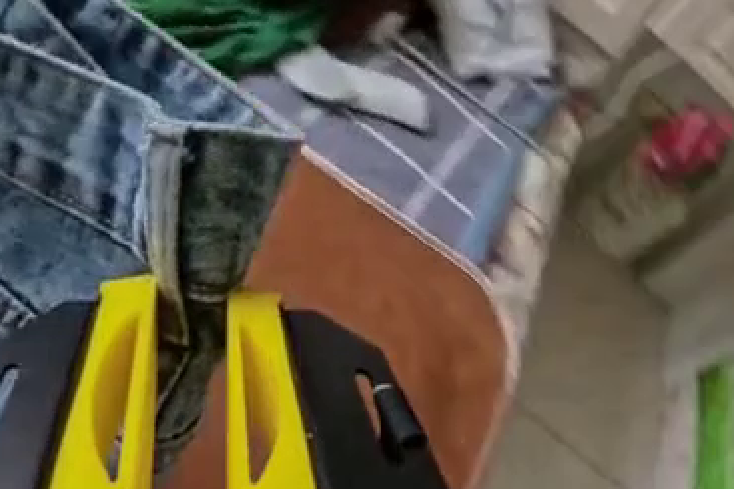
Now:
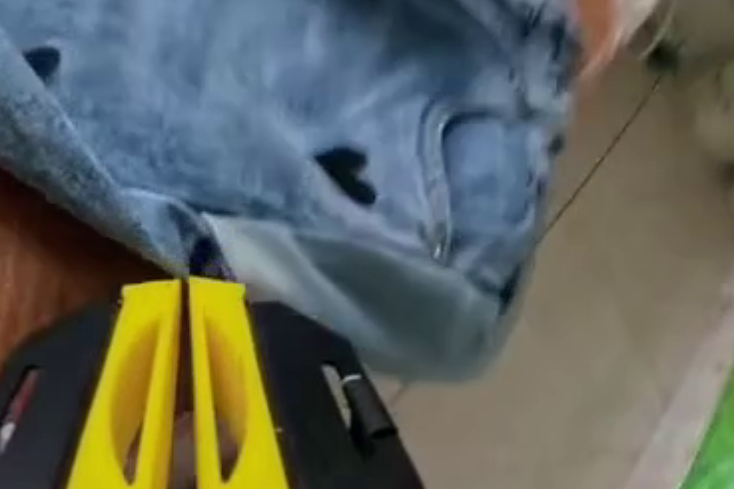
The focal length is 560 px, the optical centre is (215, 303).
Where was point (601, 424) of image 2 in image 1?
out of view
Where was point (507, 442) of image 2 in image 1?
out of view
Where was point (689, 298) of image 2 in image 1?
[638, 404]
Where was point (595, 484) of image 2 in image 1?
out of view
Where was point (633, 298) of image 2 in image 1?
[587, 436]
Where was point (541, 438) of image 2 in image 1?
out of view
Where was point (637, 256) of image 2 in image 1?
[579, 396]
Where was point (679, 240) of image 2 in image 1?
[613, 357]
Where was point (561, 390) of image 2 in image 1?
out of view
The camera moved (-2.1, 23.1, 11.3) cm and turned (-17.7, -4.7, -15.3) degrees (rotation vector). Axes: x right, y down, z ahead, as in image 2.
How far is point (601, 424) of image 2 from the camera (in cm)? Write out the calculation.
Same point in image 1: out of view, so can't triangulate
Depth by eye ≈ 107.4 cm
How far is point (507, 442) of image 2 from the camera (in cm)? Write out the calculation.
Same point in image 1: out of view, so can't triangulate
Depth by eye ≈ 99.5 cm
